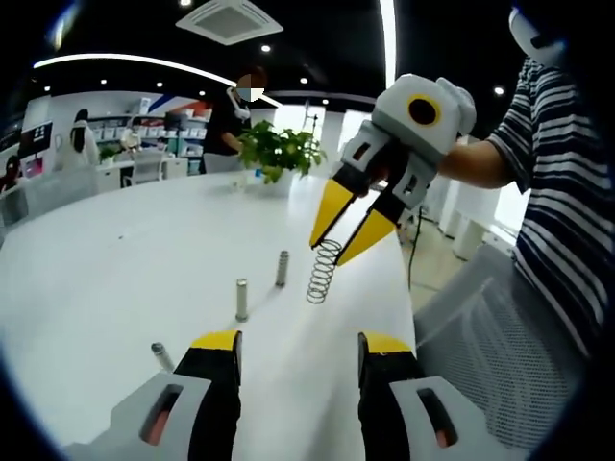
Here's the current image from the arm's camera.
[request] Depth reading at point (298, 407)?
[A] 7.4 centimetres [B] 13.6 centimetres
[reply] B
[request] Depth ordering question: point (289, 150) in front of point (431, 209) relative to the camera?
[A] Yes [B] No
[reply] A
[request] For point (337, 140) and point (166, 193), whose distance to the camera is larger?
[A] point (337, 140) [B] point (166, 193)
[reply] A
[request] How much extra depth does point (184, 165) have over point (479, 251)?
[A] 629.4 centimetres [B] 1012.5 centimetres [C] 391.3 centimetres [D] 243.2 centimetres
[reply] D
